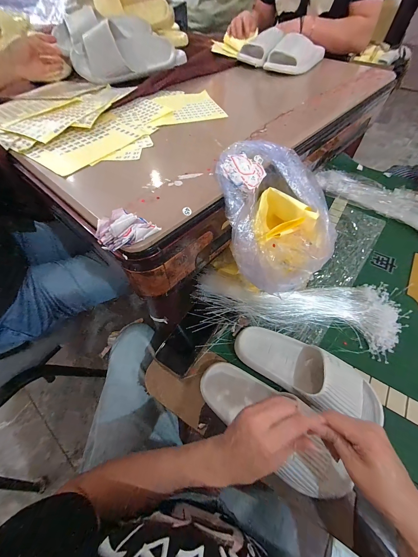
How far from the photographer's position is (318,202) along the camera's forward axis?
0.40m

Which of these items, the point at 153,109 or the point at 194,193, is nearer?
the point at 194,193

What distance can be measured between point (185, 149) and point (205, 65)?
0.36 m

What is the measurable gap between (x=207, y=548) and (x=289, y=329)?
348mm

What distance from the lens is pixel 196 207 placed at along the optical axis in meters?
0.32

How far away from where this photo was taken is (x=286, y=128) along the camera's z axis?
1.516ft

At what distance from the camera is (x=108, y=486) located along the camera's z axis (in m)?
0.30

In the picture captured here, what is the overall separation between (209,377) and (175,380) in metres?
0.07

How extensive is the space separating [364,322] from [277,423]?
331 millimetres

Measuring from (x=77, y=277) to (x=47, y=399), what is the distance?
700 mm

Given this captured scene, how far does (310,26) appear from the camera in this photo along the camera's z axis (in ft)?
2.48

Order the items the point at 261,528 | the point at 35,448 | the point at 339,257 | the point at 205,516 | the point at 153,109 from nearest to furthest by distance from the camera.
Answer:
1. the point at 205,516
2. the point at 261,528
3. the point at 153,109
4. the point at 339,257
5. the point at 35,448

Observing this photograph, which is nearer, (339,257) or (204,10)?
(339,257)

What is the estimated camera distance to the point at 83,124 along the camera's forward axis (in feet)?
1.44

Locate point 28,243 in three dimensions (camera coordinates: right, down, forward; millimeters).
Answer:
(-487, -93, 618)

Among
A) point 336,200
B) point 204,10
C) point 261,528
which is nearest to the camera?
point 261,528

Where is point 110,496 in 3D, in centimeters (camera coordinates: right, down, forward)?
(-12.7, 28.2, 29.6)

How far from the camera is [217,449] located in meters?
0.29

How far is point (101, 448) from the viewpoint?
44.4 centimetres

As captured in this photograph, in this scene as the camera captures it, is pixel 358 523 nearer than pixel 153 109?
Yes

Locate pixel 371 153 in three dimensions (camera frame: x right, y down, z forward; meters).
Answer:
(1.477, -1.141, 2.087)

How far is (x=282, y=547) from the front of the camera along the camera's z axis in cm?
37.1

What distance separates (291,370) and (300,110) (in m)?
0.55
